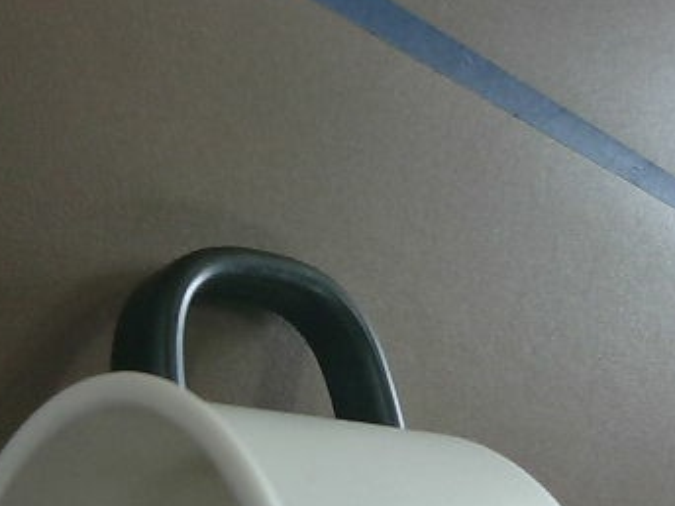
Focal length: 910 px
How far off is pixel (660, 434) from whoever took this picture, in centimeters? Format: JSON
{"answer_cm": 32.9}

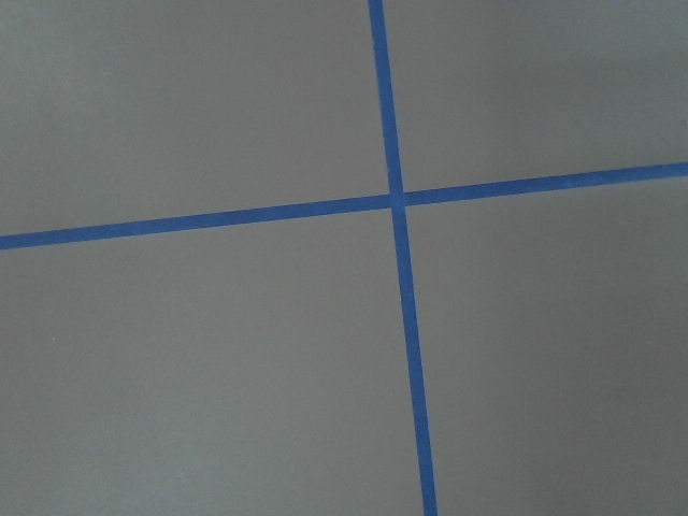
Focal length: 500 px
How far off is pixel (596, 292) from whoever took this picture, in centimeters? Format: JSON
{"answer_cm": 35.4}

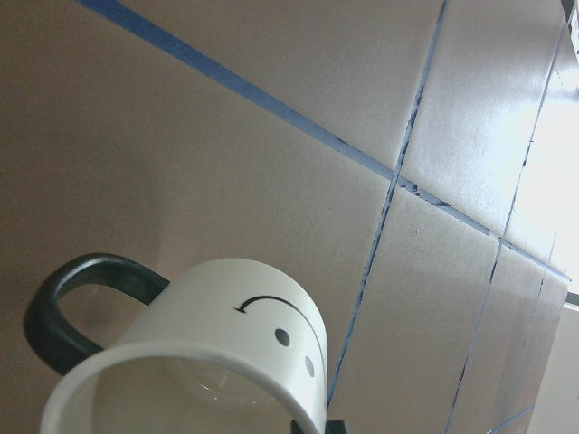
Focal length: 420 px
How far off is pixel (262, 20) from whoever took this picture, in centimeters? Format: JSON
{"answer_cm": 26.5}

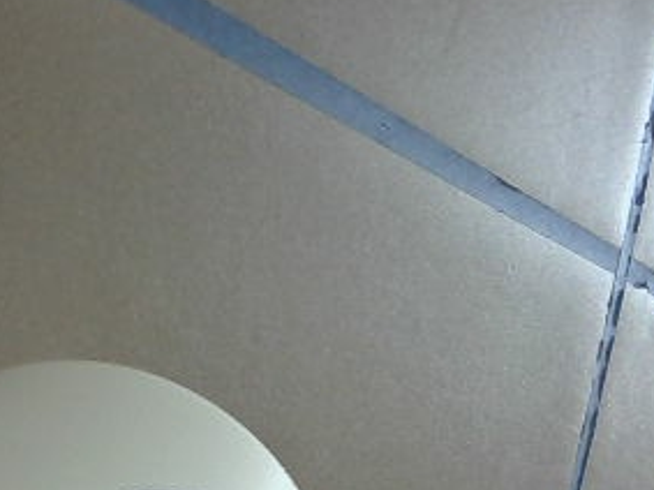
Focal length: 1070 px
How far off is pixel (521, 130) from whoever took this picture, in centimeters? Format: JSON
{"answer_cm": 36.5}

